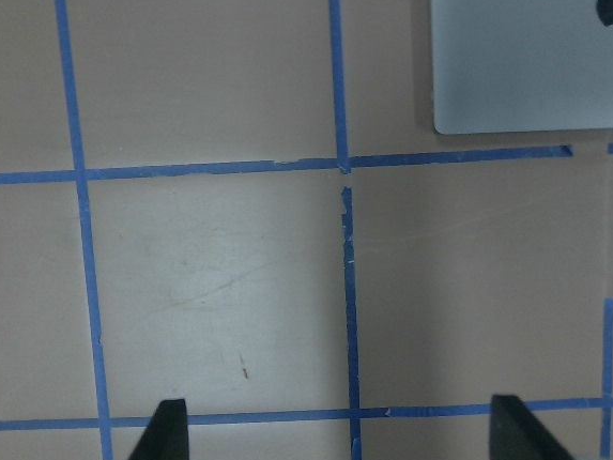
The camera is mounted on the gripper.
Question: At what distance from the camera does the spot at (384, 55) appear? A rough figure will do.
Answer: It's about 0.44 m away.

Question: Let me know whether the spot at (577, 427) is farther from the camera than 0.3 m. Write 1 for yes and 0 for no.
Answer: 1

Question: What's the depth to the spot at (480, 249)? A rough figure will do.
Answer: Somewhere near 0.46 m.

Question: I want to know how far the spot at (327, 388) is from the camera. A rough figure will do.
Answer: I'd say 0.48 m.

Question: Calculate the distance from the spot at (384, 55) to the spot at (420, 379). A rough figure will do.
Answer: About 0.30 m.

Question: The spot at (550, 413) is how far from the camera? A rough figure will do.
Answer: Roughly 0.48 m.

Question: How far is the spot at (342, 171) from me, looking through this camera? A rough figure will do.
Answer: 0.45 m or so.

